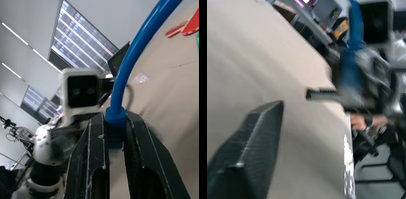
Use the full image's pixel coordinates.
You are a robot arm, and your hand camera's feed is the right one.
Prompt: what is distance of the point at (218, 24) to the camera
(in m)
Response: It's 0.314 meters away.

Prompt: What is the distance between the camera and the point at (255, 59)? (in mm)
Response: Approximately 319 millimeters.

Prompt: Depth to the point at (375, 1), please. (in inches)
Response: Its depth is about 6.9 inches.

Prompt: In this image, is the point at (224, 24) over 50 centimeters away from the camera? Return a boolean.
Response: false

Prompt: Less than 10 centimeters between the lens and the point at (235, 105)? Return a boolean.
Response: false

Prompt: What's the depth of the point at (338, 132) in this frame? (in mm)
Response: The camera is 352 millimeters from the point at (338, 132).

